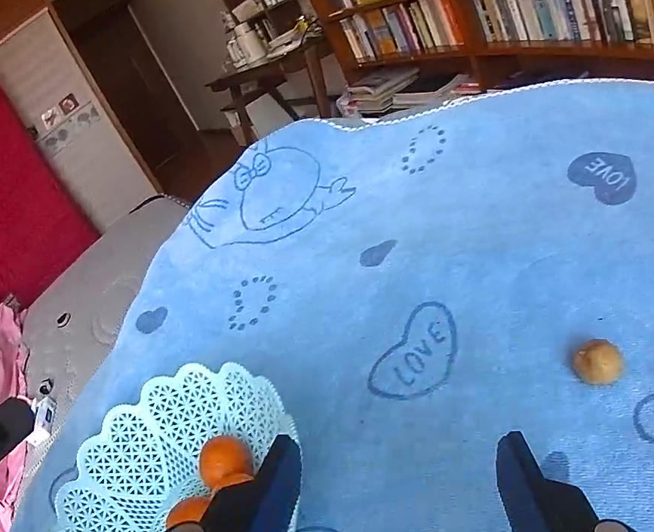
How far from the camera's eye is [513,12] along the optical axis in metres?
1.282

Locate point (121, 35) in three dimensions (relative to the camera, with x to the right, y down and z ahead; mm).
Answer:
(-2683, -2966, 4985)

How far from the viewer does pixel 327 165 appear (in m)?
0.560

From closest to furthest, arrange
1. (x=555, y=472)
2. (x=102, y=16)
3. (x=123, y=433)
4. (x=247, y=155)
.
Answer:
(x=555, y=472) → (x=123, y=433) → (x=247, y=155) → (x=102, y=16)

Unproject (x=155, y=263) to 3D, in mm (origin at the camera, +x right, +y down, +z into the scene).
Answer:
(-194, -7, 498)

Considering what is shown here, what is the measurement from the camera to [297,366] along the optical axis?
35.3 centimetres

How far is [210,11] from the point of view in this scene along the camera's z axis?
3.425 m

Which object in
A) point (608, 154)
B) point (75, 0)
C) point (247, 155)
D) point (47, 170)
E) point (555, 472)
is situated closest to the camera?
point (555, 472)

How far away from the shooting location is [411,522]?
220 mm

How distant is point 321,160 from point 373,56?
5.479 feet

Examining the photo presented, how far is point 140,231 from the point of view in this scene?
2175 millimetres

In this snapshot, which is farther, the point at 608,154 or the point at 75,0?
the point at 75,0

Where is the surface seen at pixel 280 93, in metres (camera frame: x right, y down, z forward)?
(-0.369, -1.265, 3.238)

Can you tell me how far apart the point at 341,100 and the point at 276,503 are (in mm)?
2335

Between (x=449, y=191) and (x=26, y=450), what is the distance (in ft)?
4.742

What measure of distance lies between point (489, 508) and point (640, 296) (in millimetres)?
167

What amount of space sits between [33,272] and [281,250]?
124.65 inches

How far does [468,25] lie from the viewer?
1.435m

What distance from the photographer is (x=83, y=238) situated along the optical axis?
124.13 inches

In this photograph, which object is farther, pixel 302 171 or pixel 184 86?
pixel 184 86

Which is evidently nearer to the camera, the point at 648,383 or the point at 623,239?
the point at 648,383

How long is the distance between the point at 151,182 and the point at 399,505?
3.853 metres

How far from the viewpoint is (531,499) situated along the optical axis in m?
0.078
